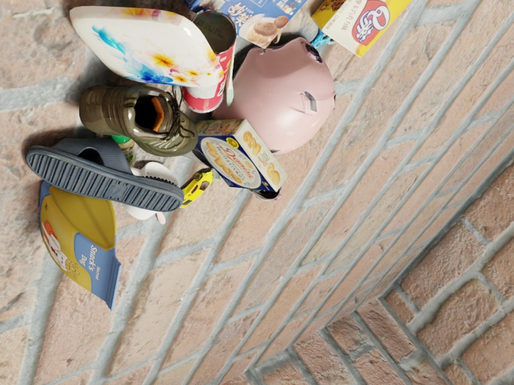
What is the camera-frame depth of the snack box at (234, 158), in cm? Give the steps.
Edge pixels: (198, 122), (278, 193)
Real size parallel to the image plane ≈ 19.6 cm
Apparent size = √((278 − 198)² + (193 − 122)²) = 107 px
Focal length ≈ 620 px
Depth = focal length × real size / apparent size = 620 × 19.6 / 107 = 113.6 cm
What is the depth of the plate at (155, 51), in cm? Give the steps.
Edge pixels: (70, 10), (222, 77)
Real size parallel to the image plane ≈ 22.5 cm
Apparent size = √((222 − 70)² + (77 − 10)²) = 166 px
Depth = focal length × real size / apparent size = 620 × 22.5 / 166 = 84.0 cm
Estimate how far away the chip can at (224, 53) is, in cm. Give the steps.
Edge pixels: (211, 9), (203, 113)
Real size parallel to the image plane ≈ 15.8 cm
Apparent size = √((211 − 203)² + (113 − 9)²) = 104 px
Depth = focal length × real size / apparent size = 620 × 15.8 / 104 = 94.2 cm
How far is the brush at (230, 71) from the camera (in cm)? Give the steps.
Edge pixels: (233, 24), (231, 104)
Real size parallel to the image plane ≈ 12.8 cm
Apparent size = √((233 − 231)² + (104 − 24)²) = 80 px
Depth = focal length × real size / apparent size = 620 × 12.8 / 80 = 99.2 cm
